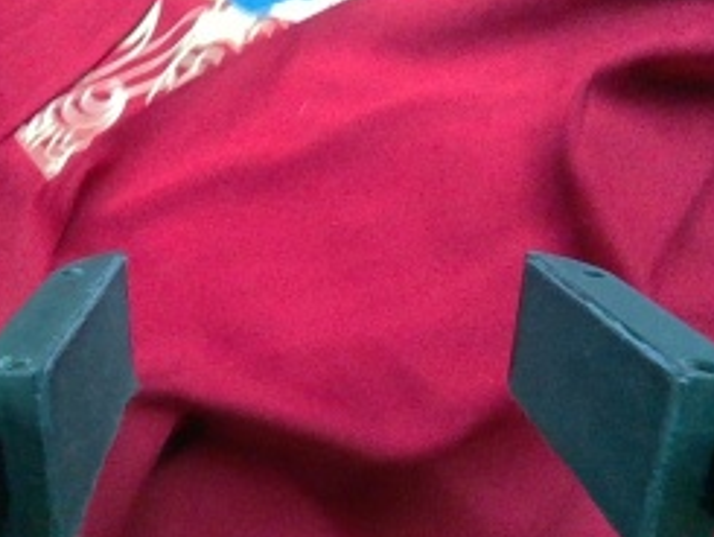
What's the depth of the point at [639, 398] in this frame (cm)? ~7.6 centimetres.
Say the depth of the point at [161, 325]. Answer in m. ~0.153 metres.
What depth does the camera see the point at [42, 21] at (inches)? ~8.9 inches.
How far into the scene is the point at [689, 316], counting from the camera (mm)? ~156 millimetres.
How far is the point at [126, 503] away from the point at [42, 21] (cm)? ~18.9 centimetres.
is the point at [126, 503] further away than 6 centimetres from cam Yes.
